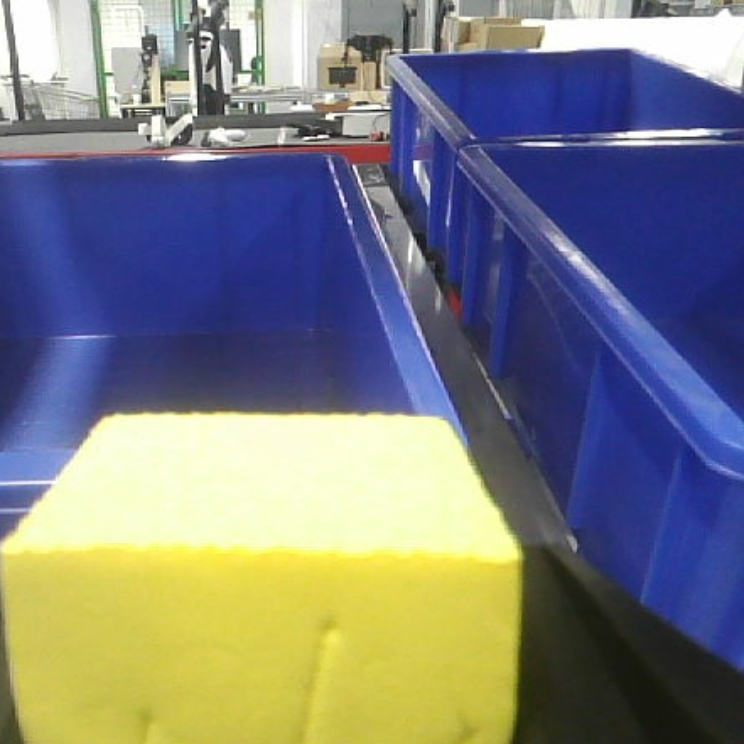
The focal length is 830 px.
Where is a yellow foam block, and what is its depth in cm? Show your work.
Location: (262, 491)
Endpoints: (4, 611), (520, 611)
Size in pixels = 520 - 4 = 516 px
Actual size ≈ 4.7 cm
Depth = focal length * actual size / size in pixels = 830 * 4.7 / 516 = 7.6 cm
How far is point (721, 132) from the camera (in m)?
0.788
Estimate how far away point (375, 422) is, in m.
0.101
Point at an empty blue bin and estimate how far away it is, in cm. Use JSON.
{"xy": [149, 363], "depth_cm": 77.7}
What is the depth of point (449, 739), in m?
0.082
